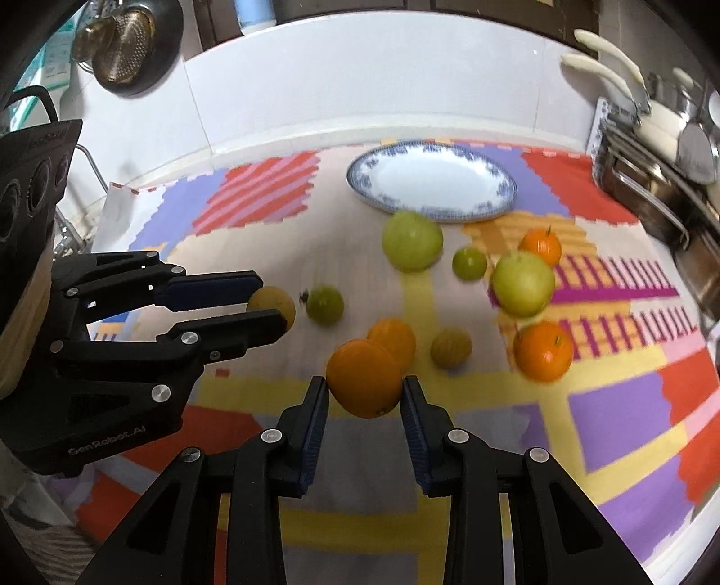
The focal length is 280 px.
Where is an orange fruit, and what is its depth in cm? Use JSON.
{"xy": [363, 376], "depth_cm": 10.5}
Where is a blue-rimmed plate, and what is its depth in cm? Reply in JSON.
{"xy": [441, 181], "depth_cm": 32.0}
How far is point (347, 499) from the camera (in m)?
0.132
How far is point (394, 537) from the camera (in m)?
0.116
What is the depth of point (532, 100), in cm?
30.4
